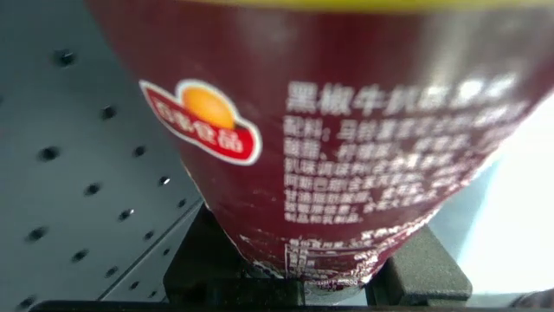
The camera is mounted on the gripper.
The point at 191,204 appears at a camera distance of 17.8 centimeters.
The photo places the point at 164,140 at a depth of 13.8 centimeters.
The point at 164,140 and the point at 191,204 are 5.4 centimeters apart.
